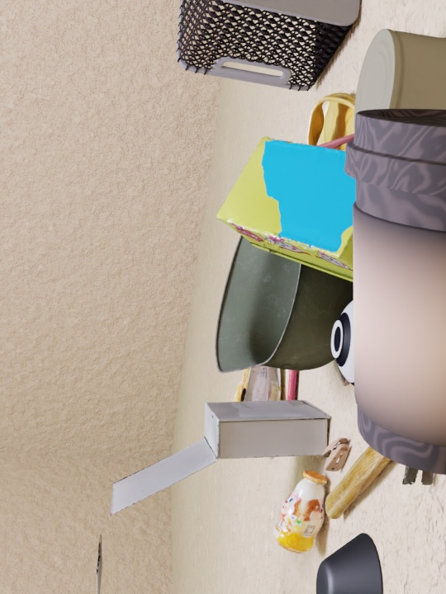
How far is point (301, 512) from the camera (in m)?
1.028
